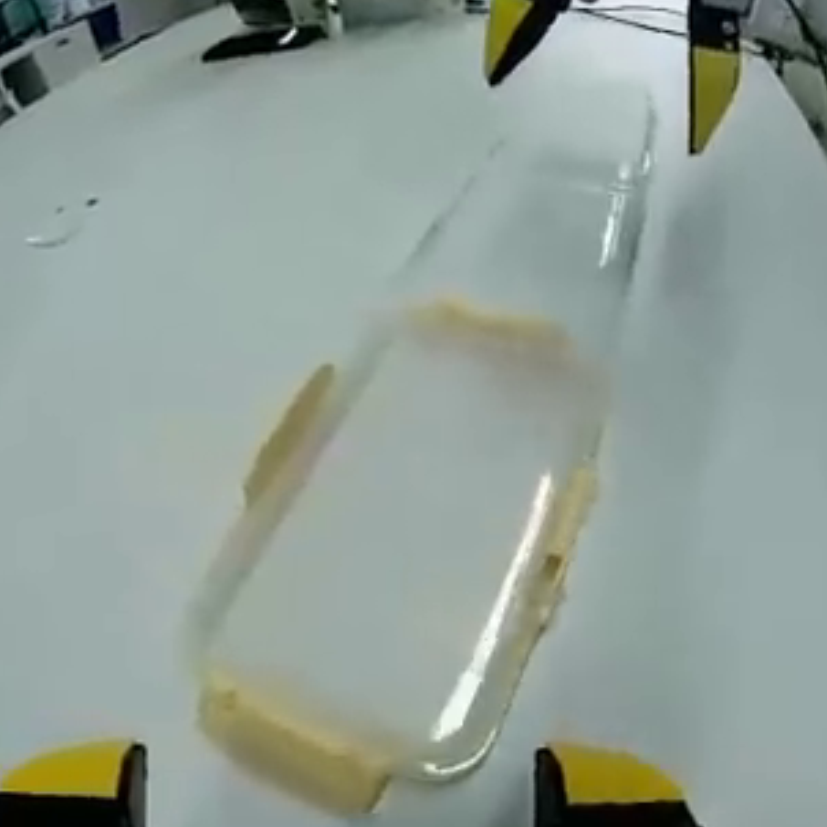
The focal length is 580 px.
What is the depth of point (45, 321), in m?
0.320
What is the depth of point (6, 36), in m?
2.687
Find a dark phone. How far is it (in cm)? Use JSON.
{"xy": [264, 39], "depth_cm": 62.8}
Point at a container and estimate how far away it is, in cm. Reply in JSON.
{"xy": [382, 587], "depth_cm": 19.2}
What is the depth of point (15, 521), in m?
0.236
